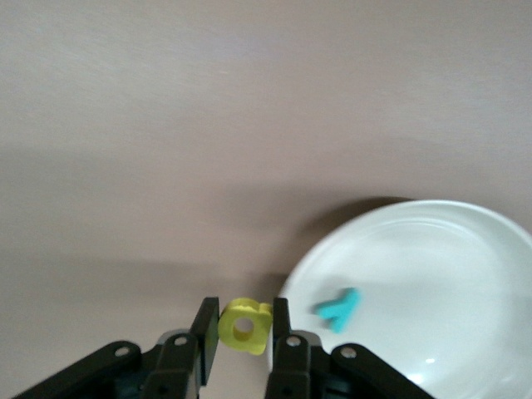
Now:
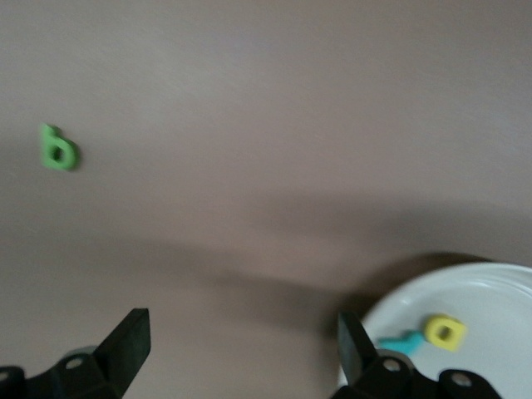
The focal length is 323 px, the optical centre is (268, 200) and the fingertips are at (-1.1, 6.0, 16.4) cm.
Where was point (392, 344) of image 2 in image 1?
[329, 308]
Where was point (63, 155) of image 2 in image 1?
out of view
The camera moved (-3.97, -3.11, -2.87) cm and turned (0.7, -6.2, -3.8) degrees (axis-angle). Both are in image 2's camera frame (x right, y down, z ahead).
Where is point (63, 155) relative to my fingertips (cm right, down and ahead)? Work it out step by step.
Same point in image 1: out of view, so can't triangulate
Estimated depth ≈ 24.8 cm
Right of the camera ≈ -15.9 cm
Down from the camera ≈ -3.5 cm
From the fingertips = (right, down, depth) - fingertips = (-15.9, -3.5, 24.8) - (-1.1, 6.0, 16.4) = (-14.8, -9.5, 8.4) cm
If I closed now, would that point be between the fingertips? no
